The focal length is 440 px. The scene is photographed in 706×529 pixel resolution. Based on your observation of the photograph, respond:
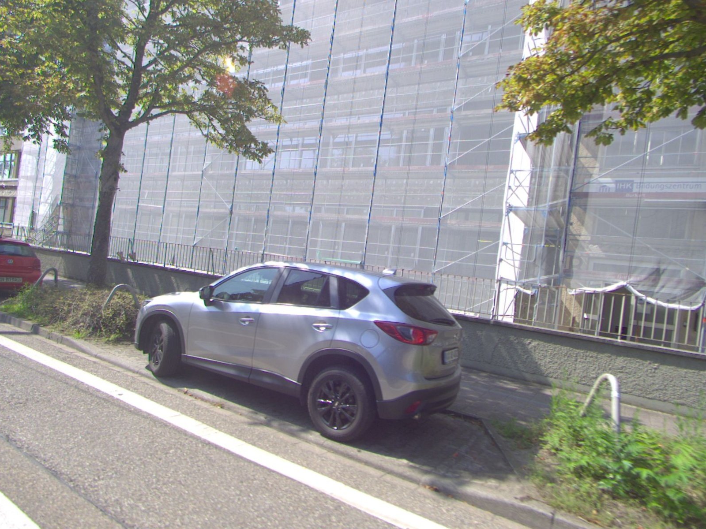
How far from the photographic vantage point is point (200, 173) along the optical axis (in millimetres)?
24014

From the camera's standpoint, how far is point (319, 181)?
21.8m

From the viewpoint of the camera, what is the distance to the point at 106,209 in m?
8.48

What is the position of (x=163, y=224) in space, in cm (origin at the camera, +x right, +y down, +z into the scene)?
(-1113, -227, 2531)

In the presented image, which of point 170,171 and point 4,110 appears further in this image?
point 170,171

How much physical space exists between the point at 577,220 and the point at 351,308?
1071cm

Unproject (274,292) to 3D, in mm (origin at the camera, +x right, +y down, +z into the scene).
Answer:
(-886, 303, 4847)

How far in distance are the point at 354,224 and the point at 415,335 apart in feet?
48.3

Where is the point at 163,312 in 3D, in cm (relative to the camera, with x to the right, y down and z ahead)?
(-244, 60, 550)

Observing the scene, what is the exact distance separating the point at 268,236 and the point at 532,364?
15462 mm

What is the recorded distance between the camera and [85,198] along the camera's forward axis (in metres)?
29.8

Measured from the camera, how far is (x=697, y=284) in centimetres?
1034

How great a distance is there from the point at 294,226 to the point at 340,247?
2379 millimetres

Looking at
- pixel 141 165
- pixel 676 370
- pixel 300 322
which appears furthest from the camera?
pixel 141 165

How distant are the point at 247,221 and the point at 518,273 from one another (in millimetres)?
13113

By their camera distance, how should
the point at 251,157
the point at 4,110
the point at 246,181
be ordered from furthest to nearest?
the point at 246,181, the point at 4,110, the point at 251,157

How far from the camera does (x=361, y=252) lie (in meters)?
20.2

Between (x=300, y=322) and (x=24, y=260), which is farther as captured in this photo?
(x=24, y=260)

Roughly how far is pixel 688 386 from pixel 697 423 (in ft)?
1.76

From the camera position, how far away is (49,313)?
764cm

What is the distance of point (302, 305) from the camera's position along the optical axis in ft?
15.4

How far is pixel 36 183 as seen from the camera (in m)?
33.8

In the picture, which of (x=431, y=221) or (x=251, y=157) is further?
(x=431, y=221)
